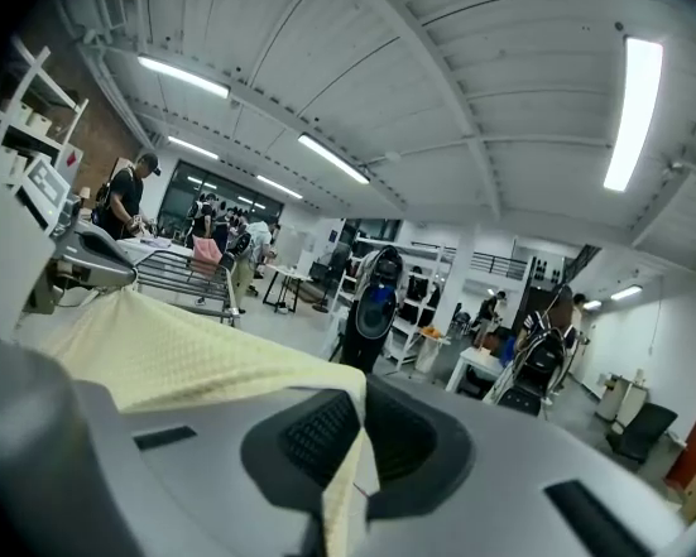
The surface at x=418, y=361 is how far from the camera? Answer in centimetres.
274.5 centimetres
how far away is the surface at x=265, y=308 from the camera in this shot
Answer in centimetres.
337.6 centimetres
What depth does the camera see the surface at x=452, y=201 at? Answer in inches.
113.4 inches
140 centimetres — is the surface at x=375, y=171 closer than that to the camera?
no
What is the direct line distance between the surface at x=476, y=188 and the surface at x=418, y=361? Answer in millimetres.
2792 millimetres
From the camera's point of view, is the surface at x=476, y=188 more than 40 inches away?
yes
